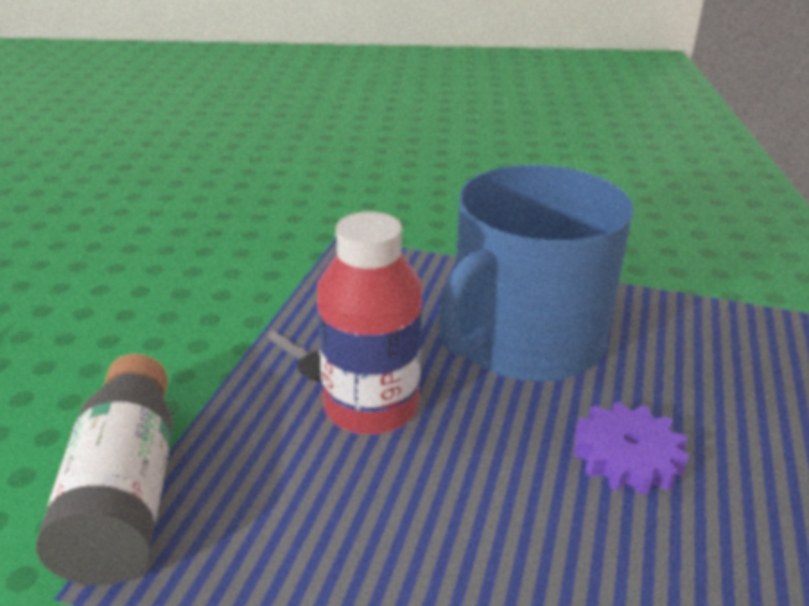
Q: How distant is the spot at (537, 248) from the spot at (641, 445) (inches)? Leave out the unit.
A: 4.2
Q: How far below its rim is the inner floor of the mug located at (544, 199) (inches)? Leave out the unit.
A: 3.4
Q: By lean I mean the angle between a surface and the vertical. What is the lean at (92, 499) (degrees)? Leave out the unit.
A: 83
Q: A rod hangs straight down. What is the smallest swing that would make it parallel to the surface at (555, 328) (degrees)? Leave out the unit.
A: 0
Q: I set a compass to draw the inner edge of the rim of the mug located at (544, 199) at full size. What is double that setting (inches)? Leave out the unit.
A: 3.5
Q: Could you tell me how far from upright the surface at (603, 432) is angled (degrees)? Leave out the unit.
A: 90
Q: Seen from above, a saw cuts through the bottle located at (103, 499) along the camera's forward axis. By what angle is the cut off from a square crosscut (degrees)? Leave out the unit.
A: 83
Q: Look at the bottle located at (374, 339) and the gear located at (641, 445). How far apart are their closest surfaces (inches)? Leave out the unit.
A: 3.2
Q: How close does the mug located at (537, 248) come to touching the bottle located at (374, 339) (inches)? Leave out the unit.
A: 0.4
